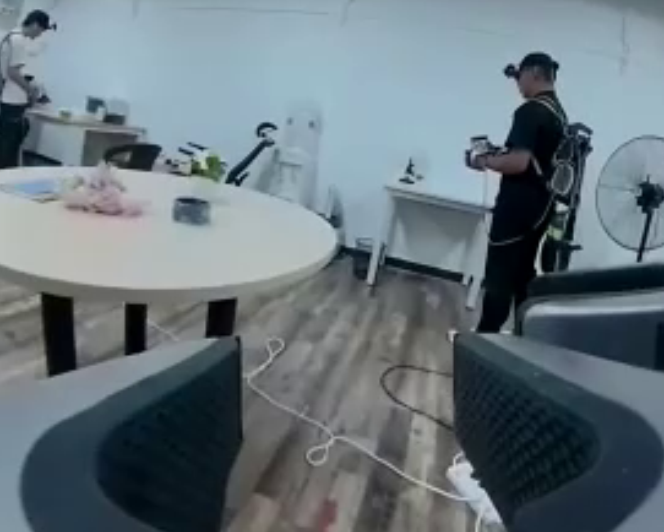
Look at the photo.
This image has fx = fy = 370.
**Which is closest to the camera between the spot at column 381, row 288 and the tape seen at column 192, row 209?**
the tape seen at column 192, row 209

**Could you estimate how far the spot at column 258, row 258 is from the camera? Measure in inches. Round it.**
around 28 inches

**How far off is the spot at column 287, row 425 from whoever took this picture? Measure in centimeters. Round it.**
around 138 centimeters

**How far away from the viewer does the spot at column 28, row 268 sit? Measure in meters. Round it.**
around 0.47 meters

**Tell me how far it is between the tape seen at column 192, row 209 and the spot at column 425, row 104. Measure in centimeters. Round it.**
around 268 centimeters

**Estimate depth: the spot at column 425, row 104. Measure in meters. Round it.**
around 2.91 meters

